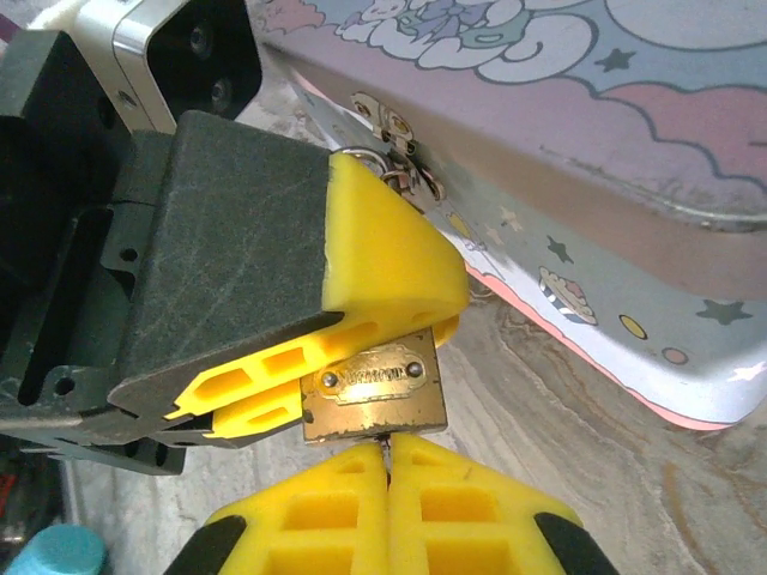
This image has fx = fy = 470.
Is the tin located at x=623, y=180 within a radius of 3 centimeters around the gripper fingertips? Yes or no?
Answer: No
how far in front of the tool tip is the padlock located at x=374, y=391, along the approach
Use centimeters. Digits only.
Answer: 0.9
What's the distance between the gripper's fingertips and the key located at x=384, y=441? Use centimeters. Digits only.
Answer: 0.5
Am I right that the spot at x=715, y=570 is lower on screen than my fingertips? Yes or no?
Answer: Yes
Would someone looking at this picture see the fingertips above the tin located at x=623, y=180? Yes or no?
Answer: No
